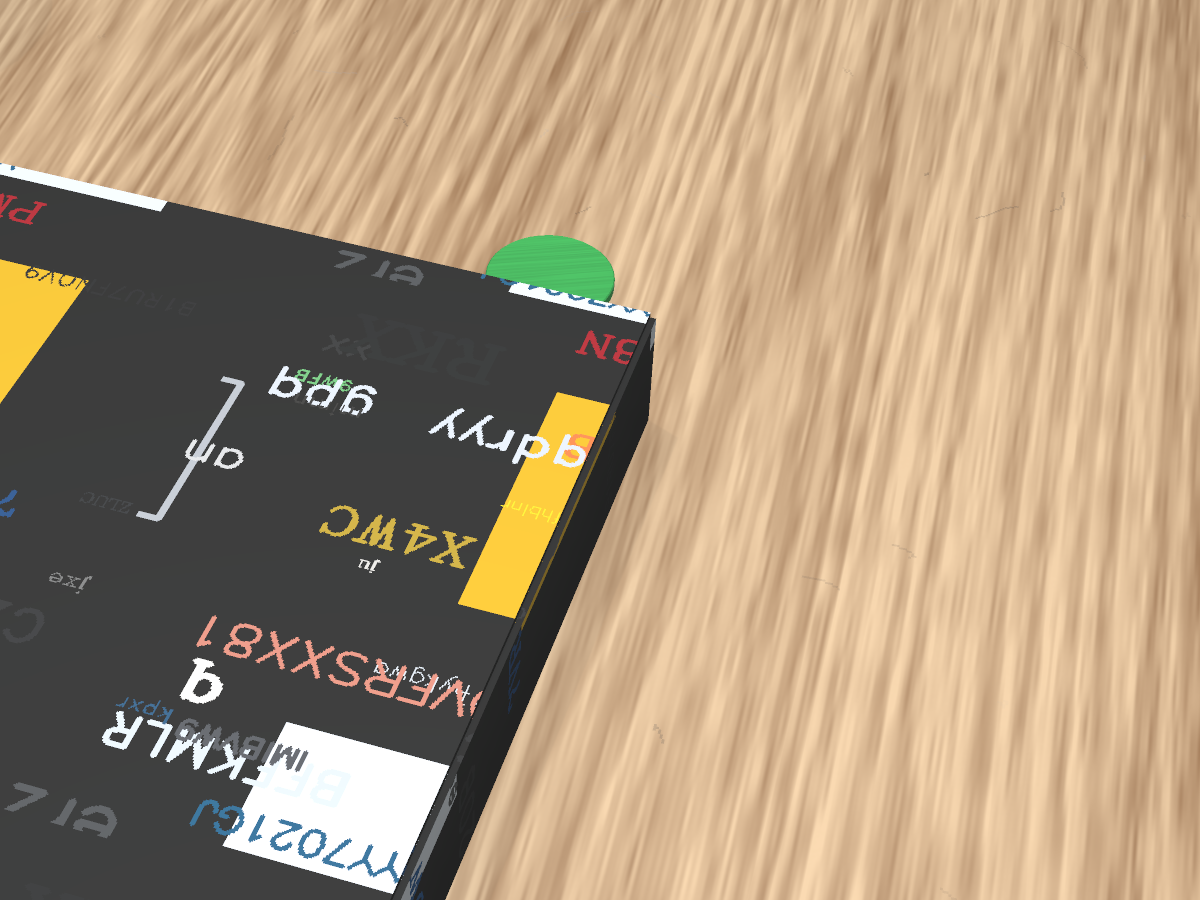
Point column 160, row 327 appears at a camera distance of 365 mm.
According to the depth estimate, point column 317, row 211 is 424 mm from the camera.
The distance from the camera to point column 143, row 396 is 354 mm.
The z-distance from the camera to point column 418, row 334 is 366 mm.
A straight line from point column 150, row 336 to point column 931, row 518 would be 126 mm long.
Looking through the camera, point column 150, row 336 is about 364 mm away.
